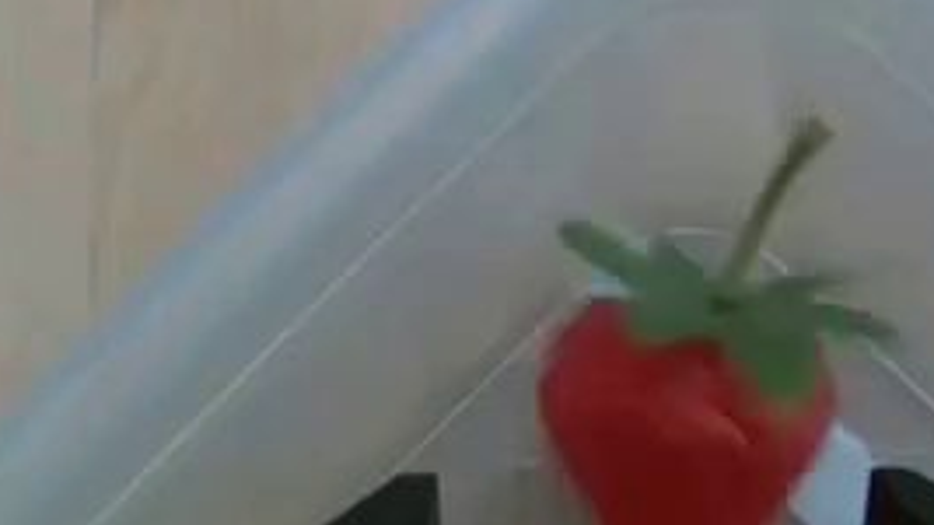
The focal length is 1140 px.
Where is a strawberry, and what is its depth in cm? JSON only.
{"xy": [687, 393], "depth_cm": 12.2}
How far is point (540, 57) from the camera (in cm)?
15.3
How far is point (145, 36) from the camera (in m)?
0.155
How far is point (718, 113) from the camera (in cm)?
15.1
